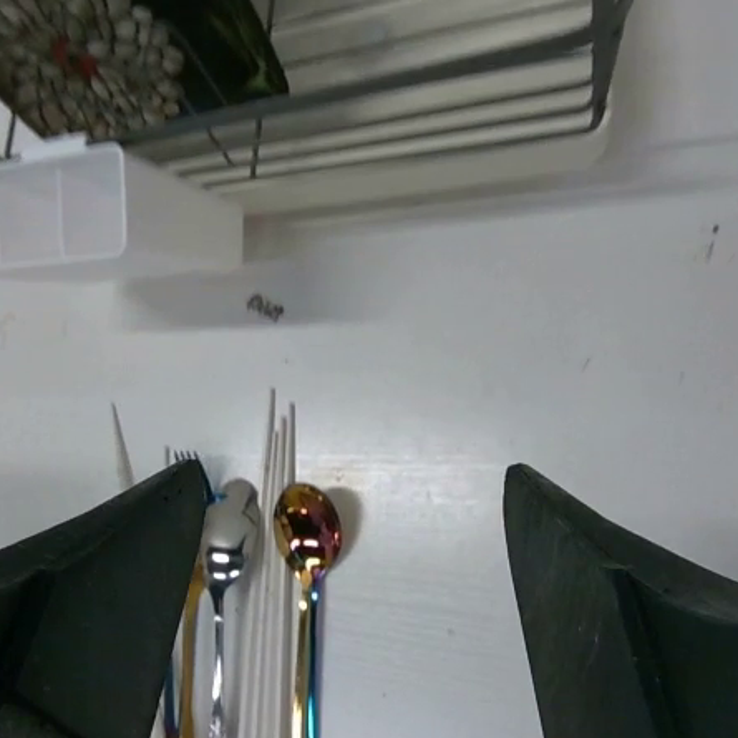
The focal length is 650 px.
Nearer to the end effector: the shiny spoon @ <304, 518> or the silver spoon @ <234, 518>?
the shiny spoon
